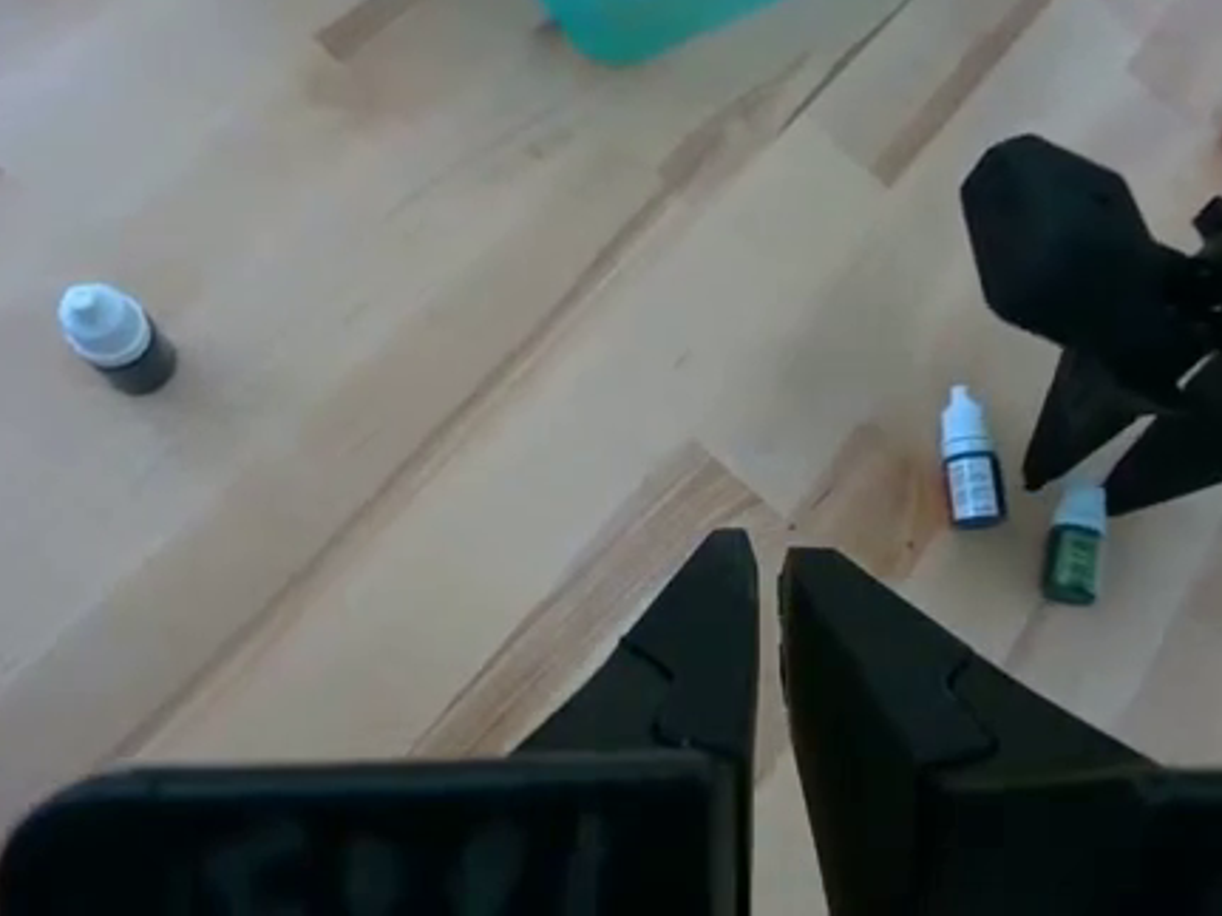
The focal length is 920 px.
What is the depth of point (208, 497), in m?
0.251
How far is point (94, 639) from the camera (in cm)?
23.5
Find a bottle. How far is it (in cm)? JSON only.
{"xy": [114, 338], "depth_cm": 22.3}
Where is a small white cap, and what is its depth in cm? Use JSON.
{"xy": [1087, 500], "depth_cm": 31.1}
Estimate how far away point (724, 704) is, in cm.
6.5
